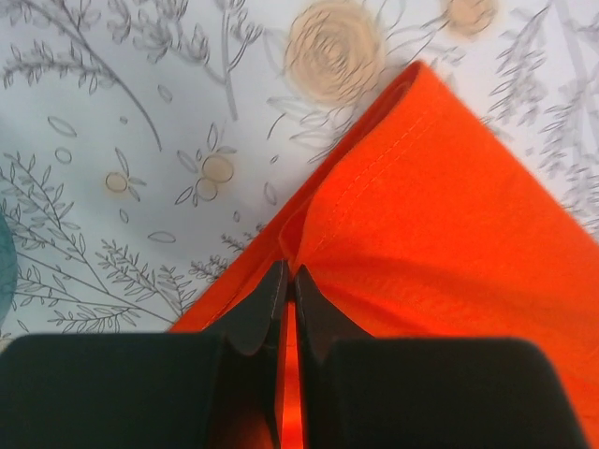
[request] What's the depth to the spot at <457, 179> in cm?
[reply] Roughly 15.8 cm.
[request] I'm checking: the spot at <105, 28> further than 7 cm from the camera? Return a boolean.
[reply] True
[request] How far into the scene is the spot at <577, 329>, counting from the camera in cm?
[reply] Roughly 19.4 cm.
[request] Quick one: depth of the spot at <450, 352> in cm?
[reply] Roughly 3.3 cm.
